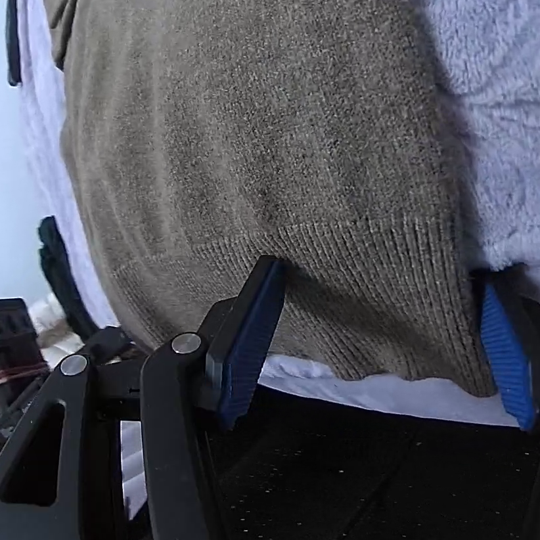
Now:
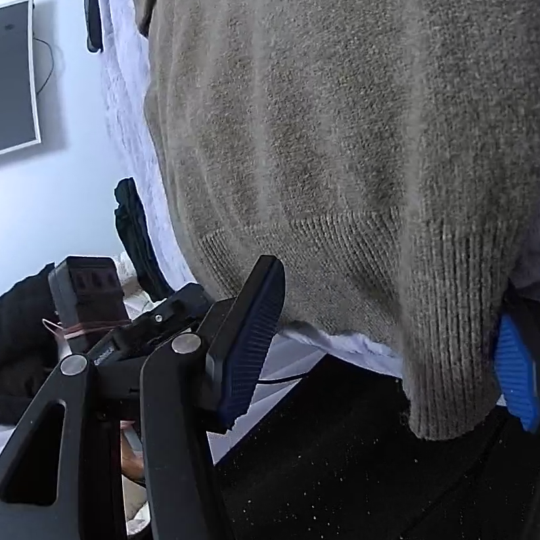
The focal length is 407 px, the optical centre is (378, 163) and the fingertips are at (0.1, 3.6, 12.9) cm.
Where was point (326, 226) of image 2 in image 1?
[225, 248]
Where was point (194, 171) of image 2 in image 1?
[104, 203]
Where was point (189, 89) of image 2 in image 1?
[97, 122]
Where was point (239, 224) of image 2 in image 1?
[147, 253]
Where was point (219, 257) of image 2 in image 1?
[134, 289]
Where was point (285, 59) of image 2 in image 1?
[179, 89]
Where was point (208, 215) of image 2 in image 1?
[120, 246]
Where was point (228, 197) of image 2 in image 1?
[135, 227]
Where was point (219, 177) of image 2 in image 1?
[126, 207]
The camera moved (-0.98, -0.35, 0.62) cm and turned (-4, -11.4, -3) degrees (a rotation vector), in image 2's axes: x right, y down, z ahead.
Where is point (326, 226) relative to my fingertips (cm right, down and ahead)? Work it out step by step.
Same point in image 1: (225, 248)
Lens distortion: too large to triangulate
Depth ≈ 13.1 cm
Right of the camera = (x − centre x) × depth ÷ focal length = (326 − 378) × 13.1 ÷ 407 = -1.7 cm
Down from the camera = (y − centre y) × depth ÷ focal length = (226 − 163) × 13.1 ÷ 407 = 2.0 cm
From the fingertips = (right, down, depth) − fingertips = (-1.7, 2.0, 13.1) − (0.1, 3.6, 12.9) = (-1.8, -1.6, 0.2) cm
If I closed now, would that point be between the fingertips? maybe
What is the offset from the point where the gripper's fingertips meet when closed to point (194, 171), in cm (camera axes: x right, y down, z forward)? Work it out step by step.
Same point in image 1: (104, 203)
Lens distortion: too large to triangulate
Depth ≈ 20.6 cm
Right of the camera ≈ -10.1 cm
Down from the camera ≈ 0.4 cm
From the fingertips = (right, down, depth) − fingertips = (-10.1, 0.4, 20.6) − (0.1, 3.6, 12.9) = (-10.2, -3.2, 7.7) cm
If I closed now, would that point be between the fingertips? no
